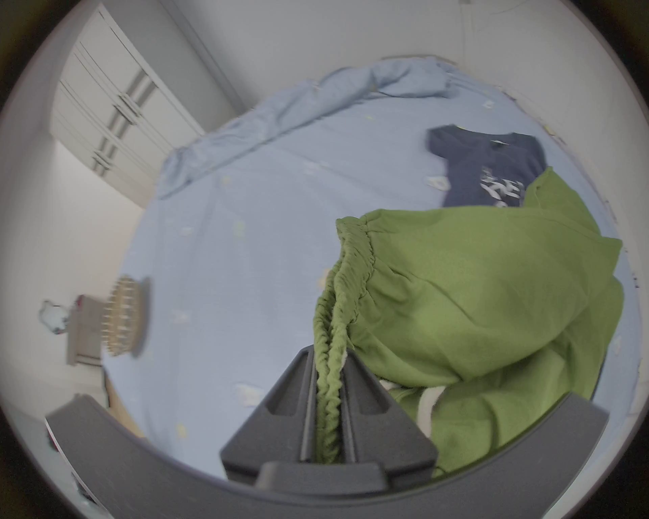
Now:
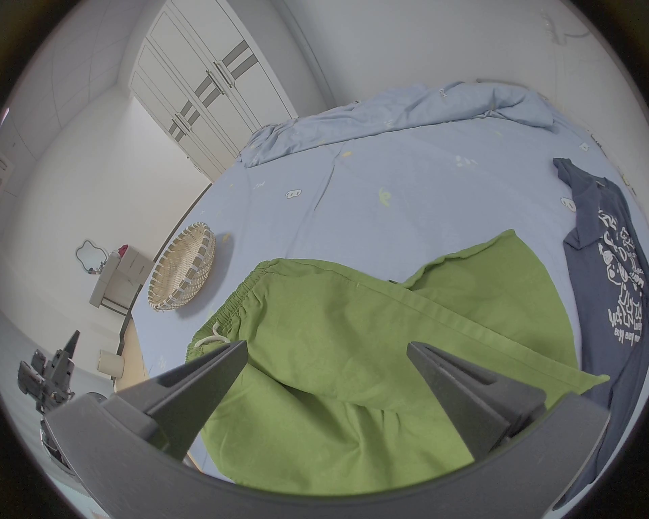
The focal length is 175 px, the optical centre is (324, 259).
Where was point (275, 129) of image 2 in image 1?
[180, 154]
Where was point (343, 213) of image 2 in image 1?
[212, 248]
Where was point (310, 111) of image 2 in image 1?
[216, 122]
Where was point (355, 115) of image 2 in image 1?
[236, 132]
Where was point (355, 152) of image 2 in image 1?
[232, 175]
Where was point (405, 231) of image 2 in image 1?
[247, 260]
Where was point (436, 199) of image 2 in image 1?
[275, 220]
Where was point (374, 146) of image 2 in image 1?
[247, 166]
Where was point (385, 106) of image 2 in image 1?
[261, 116]
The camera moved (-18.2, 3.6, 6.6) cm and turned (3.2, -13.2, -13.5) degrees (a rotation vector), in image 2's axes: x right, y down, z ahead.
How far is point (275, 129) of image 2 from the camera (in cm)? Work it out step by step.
In image 1: (180, 154)
Lens distortion: too large to triangulate
Depth by eye ≈ 81.5 cm
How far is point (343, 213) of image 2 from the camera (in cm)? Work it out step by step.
In image 1: (212, 248)
Lens distortion: too large to triangulate
Depth by eye ≈ 31.4 cm
